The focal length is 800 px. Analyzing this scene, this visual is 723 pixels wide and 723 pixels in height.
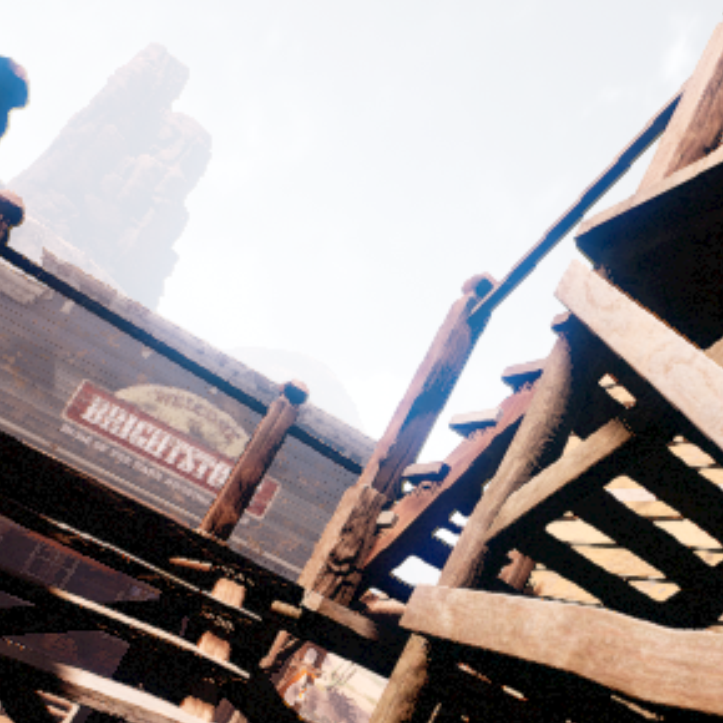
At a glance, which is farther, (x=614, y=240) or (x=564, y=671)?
(x=614, y=240)

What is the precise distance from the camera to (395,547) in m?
3.25

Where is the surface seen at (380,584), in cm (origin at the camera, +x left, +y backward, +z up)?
(-9, -358, -102)

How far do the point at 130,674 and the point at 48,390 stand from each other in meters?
17.0

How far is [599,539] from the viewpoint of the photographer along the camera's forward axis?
5.09 m

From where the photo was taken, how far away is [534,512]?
217cm

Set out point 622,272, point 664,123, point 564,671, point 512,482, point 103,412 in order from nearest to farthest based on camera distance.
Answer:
point 564,671 → point 512,482 → point 622,272 → point 664,123 → point 103,412

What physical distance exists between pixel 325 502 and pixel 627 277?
18.8 m

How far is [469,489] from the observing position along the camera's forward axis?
3064 mm

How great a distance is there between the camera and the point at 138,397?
2073cm

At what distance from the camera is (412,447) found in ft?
11.7

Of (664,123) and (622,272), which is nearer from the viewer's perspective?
(622,272)

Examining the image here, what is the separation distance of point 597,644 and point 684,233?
139 cm

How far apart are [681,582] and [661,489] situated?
659 mm

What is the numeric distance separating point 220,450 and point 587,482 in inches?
757

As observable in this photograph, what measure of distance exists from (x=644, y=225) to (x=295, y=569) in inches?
740

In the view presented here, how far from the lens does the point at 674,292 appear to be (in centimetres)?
246

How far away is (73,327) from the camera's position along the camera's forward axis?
20.9 m

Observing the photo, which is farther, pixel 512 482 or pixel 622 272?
pixel 622 272

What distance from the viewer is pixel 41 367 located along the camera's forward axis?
20.5 m

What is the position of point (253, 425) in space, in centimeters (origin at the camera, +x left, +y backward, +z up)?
(257, -2113, -176)

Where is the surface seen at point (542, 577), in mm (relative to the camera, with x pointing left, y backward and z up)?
(-1293, -5434, -1541)

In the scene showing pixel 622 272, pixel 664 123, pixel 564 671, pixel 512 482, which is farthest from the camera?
pixel 664 123
